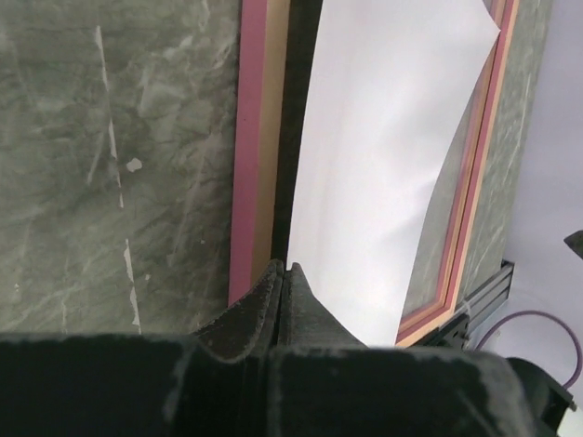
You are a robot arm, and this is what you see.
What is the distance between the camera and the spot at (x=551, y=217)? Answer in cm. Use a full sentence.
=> The distance from the camera to the spot at (x=551, y=217) is 64.2 centimeters.
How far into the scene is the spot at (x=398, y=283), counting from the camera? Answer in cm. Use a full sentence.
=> From the lens, the spot at (x=398, y=283) is about 40.4 centimeters away.
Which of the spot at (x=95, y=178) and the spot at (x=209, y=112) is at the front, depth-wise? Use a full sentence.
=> From the camera's viewpoint, the closer of the spot at (x=95, y=178) and the spot at (x=209, y=112) is the spot at (x=95, y=178).
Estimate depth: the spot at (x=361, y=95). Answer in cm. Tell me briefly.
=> The spot at (x=361, y=95) sits 30.0 centimeters from the camera.
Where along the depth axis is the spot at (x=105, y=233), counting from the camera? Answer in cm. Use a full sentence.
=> Seen from the camera, the spot at (x=105, y=233) lies at a depth of 19.6 centimeters.
